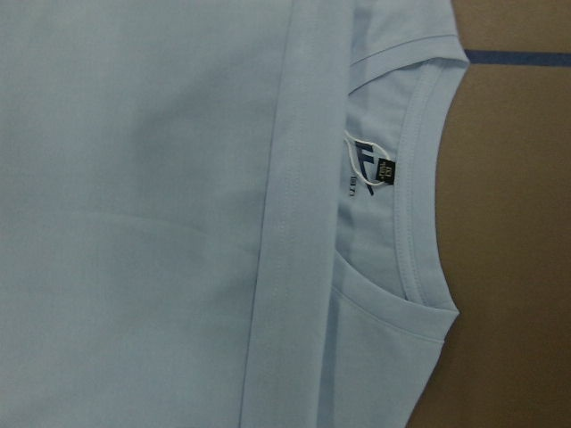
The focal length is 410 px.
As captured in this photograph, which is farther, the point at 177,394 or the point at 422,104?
the point at 422,104

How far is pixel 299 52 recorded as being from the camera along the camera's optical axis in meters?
0.286

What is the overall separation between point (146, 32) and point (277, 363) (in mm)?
248

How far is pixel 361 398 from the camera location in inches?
9.21

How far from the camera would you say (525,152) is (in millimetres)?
257

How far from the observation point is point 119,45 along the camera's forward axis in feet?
0.990

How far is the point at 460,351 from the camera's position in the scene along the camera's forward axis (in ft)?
0.776

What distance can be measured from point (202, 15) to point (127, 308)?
0.694 ft

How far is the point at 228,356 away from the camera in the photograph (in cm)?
24.8

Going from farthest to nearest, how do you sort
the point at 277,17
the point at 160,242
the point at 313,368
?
the point at 277,17 > the point at 160,242 > the point at 313,368

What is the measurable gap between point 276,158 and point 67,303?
163mm

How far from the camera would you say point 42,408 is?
0.248 m

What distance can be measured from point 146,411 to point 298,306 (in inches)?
4.30

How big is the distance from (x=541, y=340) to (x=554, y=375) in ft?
0.065

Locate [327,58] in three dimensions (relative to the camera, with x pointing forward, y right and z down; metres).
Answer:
(0.283, 0.028, -0.106)

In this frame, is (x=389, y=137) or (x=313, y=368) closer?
(x=313, y=368)

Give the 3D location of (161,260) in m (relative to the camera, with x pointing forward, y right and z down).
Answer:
(0.263, -0.080, 0.031)

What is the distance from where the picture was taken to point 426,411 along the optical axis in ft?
0.760

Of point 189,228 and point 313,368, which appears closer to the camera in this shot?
point 313,368

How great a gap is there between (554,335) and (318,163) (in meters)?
0.170

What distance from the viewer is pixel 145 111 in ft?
0.939

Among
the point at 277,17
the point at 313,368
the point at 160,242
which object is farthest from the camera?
the point at 277,17

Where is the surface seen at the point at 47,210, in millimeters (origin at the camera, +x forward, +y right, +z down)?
(279, -162, -1)
